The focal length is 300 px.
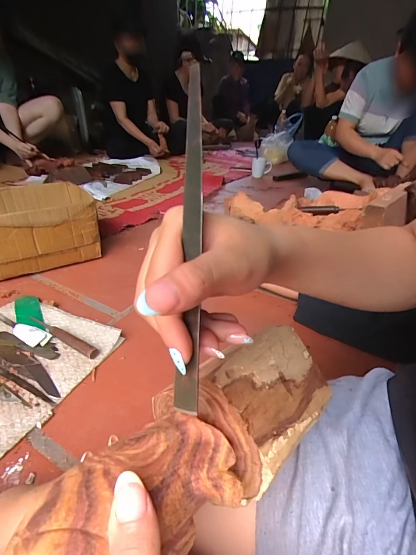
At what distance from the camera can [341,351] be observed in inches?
22.14

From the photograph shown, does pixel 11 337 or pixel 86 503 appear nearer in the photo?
pixel 86 503

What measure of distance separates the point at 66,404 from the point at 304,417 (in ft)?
1.197

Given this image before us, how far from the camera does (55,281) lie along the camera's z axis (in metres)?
0.735

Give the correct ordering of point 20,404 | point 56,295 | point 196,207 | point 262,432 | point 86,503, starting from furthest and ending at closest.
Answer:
point 56,295, point 20,404, point 262,432, point 196,207, point 86,503

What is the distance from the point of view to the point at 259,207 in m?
0.983

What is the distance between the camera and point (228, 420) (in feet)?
0.608

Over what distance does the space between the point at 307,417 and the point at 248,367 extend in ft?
0.202

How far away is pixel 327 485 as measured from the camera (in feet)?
0.765

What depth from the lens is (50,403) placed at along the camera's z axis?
44.3cm

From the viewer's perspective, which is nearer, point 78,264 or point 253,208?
point 78,264

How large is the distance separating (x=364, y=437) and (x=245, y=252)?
0.682ft

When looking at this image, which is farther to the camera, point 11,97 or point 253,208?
point 11,97

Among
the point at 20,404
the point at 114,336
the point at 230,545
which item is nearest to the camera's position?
the point at 230,545

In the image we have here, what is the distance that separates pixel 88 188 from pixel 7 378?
1.096m

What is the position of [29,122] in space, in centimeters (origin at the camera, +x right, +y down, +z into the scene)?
(-97.8, -84.6, 165.4)

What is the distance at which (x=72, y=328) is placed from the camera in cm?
58.1

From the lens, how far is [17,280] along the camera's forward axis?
28.71 inches

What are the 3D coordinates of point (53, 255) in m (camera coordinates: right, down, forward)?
(-0.384, -0.054, 0.751)

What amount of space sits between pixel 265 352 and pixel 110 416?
30.7 cm

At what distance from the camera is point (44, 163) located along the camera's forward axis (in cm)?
153.0

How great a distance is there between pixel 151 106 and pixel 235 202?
68.80 inches

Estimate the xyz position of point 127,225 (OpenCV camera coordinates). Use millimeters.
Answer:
(-274, -175, 1027)
